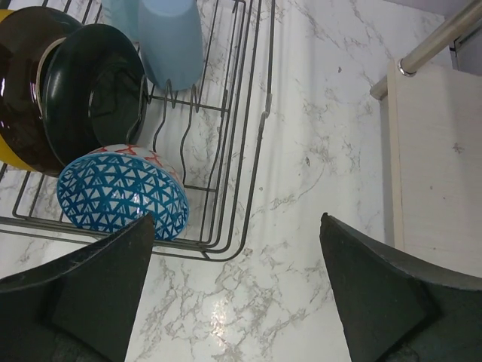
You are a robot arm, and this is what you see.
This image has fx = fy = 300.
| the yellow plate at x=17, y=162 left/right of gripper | left |
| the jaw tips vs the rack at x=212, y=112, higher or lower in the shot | lower |
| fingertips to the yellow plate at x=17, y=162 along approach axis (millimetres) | 101 |
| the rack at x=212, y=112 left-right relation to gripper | left |
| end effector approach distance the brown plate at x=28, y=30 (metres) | 0.162 |
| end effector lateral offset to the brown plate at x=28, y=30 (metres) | left: 0.164 |
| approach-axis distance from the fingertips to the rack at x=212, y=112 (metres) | 0.253 |
